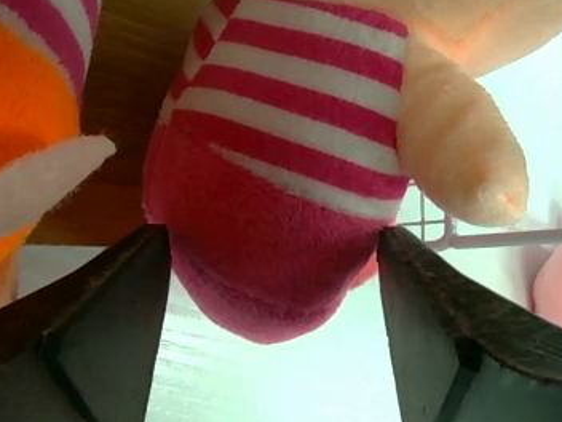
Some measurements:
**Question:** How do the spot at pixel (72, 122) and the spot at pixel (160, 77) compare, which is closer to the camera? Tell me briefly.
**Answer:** Should be the spot at pixel (72, 122).

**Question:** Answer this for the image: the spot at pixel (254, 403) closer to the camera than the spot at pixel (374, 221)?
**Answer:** No

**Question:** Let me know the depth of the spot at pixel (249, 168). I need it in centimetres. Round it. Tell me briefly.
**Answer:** Around 13cm.

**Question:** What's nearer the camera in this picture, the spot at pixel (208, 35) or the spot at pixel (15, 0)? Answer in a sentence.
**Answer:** The closer one is the spot at pixel (15, 0).

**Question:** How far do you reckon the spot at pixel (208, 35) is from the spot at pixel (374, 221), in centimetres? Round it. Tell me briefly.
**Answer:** Somewhere around 6cm.

